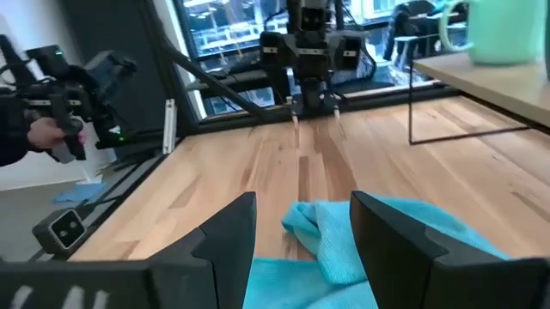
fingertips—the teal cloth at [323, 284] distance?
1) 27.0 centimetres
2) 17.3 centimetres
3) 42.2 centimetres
2)
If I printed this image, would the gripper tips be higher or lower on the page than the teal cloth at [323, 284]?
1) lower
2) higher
2)
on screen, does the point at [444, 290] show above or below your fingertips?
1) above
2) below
2)
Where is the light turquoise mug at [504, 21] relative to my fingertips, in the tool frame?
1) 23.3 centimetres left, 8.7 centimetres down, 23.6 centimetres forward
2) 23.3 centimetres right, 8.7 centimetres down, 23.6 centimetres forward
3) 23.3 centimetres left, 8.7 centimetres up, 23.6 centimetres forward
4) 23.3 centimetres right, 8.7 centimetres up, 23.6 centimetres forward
4)
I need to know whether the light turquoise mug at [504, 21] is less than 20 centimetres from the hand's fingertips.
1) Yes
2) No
2)
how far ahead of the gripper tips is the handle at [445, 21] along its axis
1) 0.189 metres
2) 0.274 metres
2)
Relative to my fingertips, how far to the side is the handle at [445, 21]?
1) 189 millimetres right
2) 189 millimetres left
1)
